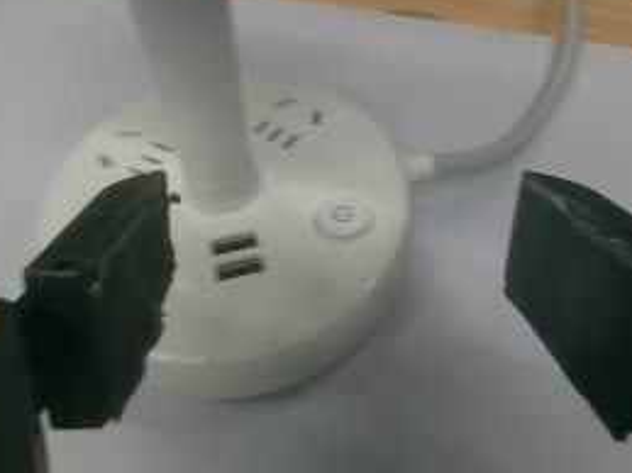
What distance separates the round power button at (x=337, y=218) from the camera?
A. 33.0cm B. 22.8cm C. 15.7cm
C
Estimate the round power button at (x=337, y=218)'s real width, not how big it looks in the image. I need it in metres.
0.017m
